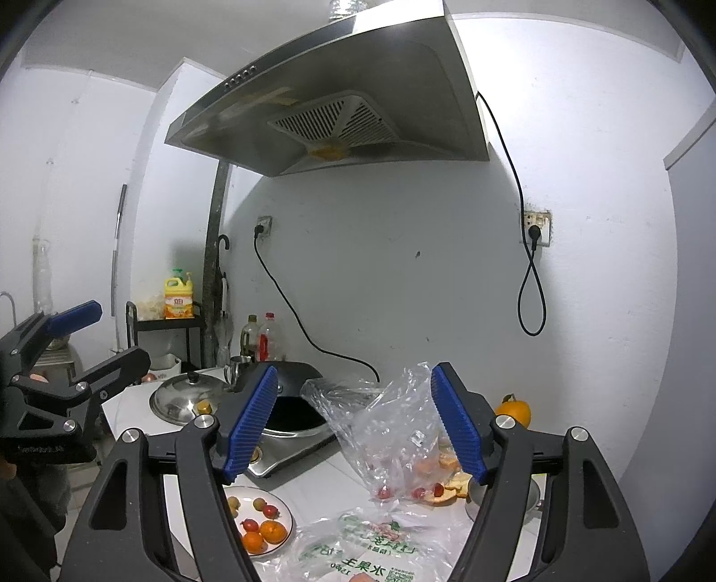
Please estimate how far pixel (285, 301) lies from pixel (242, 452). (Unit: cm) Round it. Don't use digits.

ninety-eight centimetres

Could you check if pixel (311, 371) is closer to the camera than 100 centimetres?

yes

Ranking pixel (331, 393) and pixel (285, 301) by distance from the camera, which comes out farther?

pixel (285, 301)

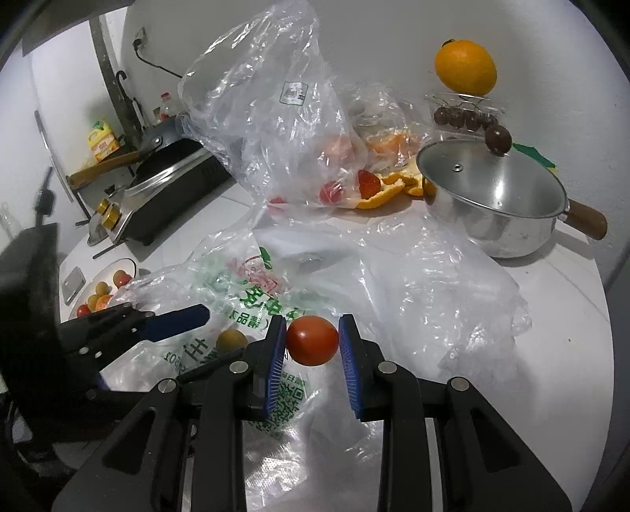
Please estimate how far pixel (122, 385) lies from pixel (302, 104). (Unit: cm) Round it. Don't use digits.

thirty-six centimetres

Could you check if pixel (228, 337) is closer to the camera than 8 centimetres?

no

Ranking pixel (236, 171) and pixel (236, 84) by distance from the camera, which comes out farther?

pixel (236, 171)

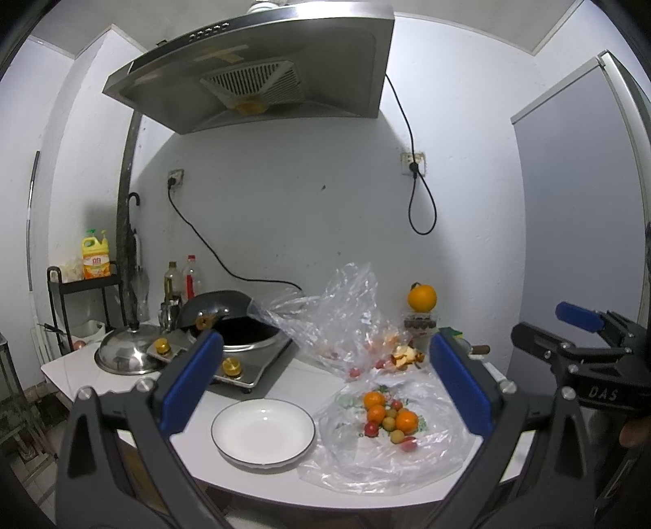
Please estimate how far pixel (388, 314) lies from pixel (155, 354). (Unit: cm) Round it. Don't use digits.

seventy-six centimetres

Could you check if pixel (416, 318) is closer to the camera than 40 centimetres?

no

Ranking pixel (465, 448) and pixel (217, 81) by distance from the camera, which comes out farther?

pixel (217, 81)

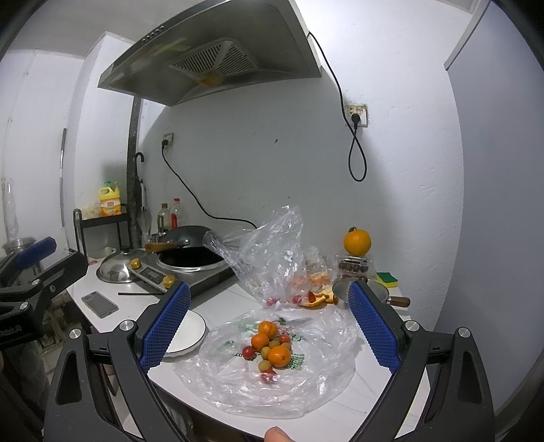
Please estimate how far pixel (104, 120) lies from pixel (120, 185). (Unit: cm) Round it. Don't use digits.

forty-eight centimetres

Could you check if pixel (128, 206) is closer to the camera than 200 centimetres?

yes

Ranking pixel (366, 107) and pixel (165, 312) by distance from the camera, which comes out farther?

pixel (366, 107)

